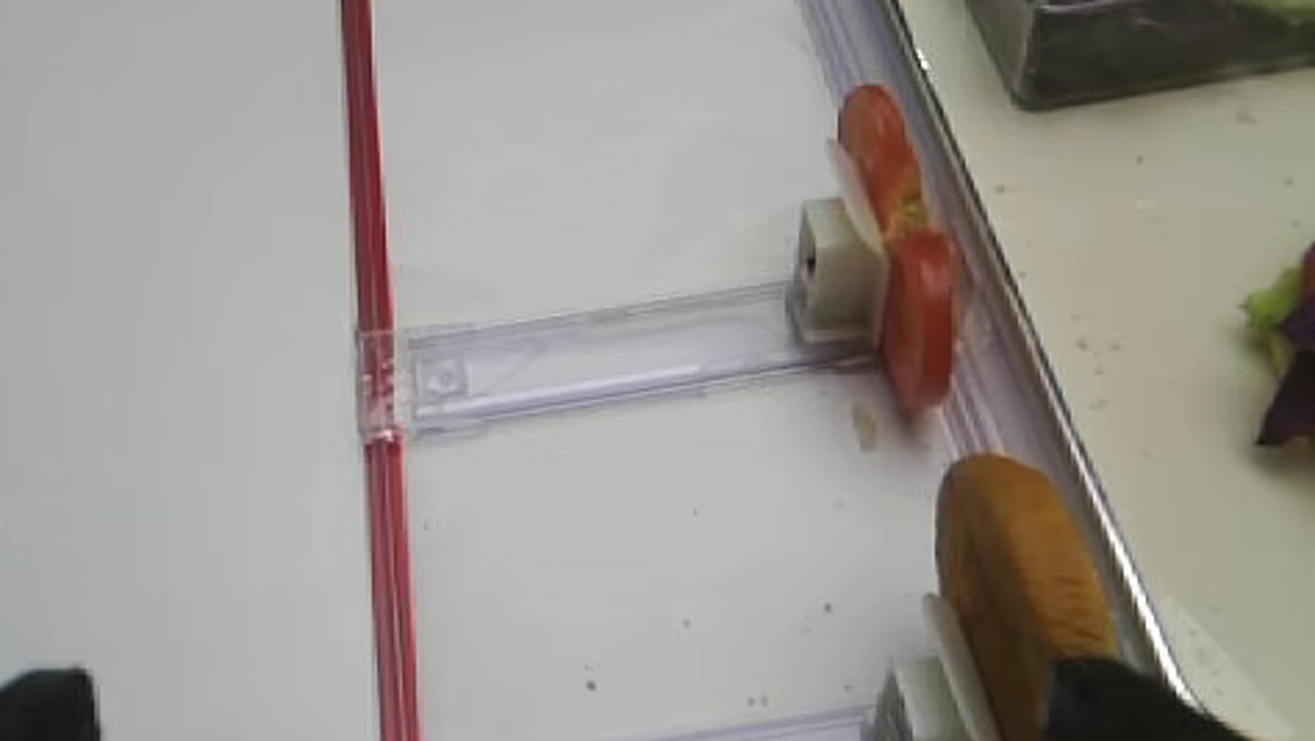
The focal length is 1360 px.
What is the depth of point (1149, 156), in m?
0.432
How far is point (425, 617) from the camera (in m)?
0.366
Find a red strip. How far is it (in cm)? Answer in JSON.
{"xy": [384, 459], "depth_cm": 39.5}
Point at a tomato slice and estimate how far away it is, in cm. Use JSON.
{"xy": [927, 265], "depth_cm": 34.5}
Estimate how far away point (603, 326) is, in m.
0.416
